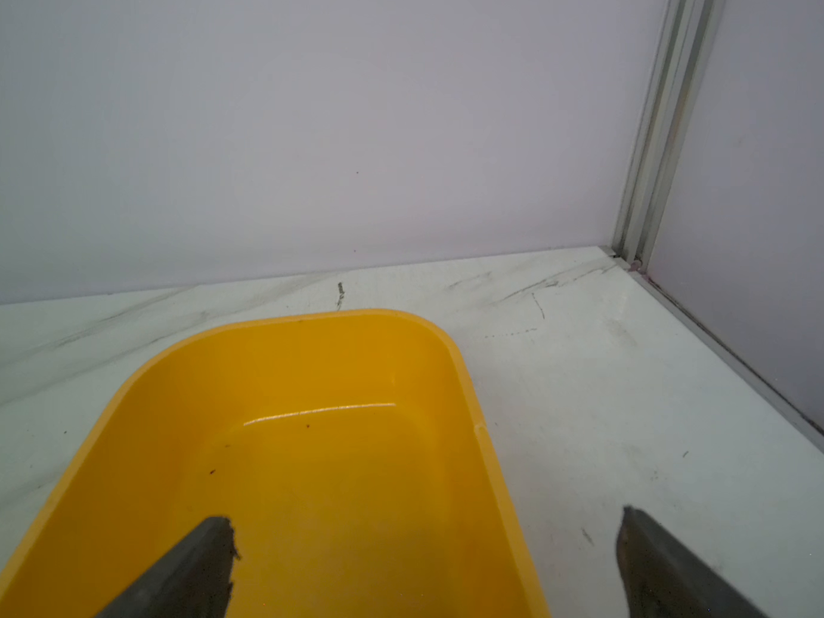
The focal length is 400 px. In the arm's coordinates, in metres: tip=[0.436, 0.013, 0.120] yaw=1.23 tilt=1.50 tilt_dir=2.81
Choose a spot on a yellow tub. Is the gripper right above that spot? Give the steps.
Yellow tub: at (473, 403)
Going straight down, the gripper lands: below the picture
Offset right in the picture ≈ 0.024 m
Offset up in the picture ≈ 0.074 m
Picture right, in the arm's axes = (cos(yaw), sin(yaw)) = (cos(1.23), sin(1.23)) = (0.334, 0.942)
Picture up, in the arm's axes = (-sin(yaw), cos(yaw)) = (-0.942, 0.334)
Move = offset right × picture right + offset up × picture up = 0.024 × (0.334, 0.942) + 0.074 × (-0.942, 0.334) = (-0.062, 0.047) m
Target = tip + move = (0.436, 0.013) + (-0.062, 0.047) = (0.374, 0.060) m
Length of the move = √((-0.062)² + 0.047²) = 0.078 m
Lined up (within 0.02 m)? 0.078 ≥ 0.02, so no
